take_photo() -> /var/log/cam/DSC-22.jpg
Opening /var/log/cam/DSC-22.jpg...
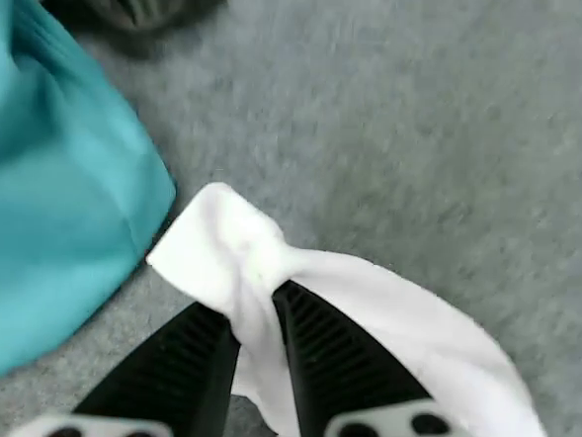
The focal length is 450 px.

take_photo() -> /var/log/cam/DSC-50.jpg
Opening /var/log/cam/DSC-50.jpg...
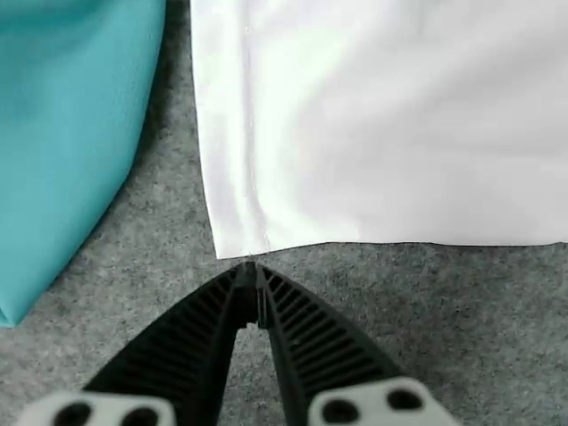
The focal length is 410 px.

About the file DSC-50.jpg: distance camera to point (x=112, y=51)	13.8 cm.
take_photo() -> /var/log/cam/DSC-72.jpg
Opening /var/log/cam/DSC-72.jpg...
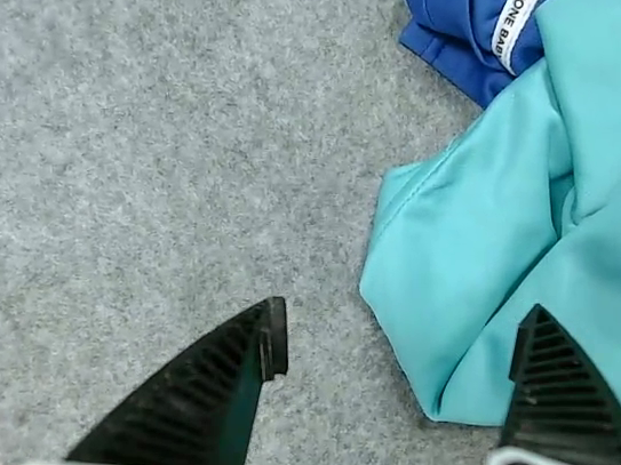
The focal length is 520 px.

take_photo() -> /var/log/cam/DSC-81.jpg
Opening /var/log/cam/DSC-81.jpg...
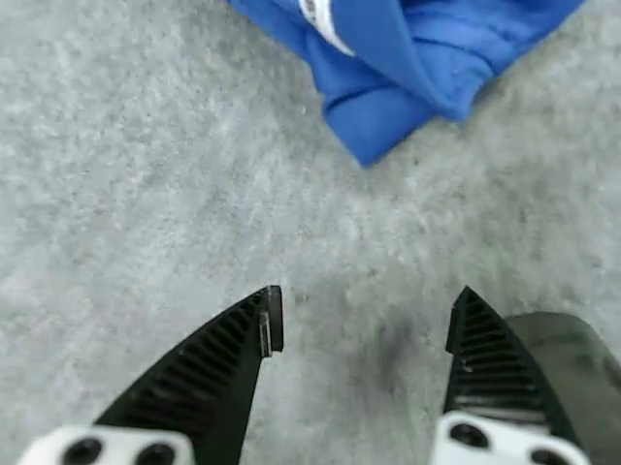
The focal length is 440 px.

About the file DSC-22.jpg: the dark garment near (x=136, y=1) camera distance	20.7 cm.
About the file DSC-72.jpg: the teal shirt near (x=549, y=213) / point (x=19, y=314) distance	22.9 cm.
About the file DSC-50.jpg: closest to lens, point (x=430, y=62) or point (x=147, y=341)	Point (x=147, y=341).
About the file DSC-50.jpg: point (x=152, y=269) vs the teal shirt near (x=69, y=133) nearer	The teal shirt near (x=69, y=133).
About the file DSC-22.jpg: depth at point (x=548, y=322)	29.4 cm.
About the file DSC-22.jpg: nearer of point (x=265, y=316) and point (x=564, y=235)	Point (x=265, y=316).
